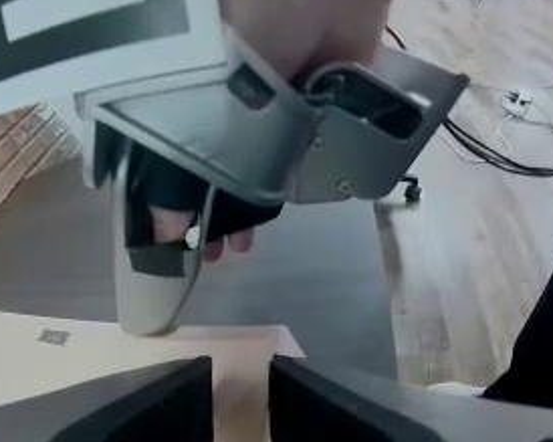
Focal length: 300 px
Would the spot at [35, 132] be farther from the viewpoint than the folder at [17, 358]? Yes.
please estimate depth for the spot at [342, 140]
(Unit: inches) The camera is 4.6 in from the spot at [342, 140].
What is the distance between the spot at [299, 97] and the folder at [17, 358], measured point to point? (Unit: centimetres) Approximately 24.4 cm.
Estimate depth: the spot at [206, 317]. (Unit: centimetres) 21.2 cm, roughly.
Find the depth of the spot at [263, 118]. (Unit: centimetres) Depth: 8.6 cm.
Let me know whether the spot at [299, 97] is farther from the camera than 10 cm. No.
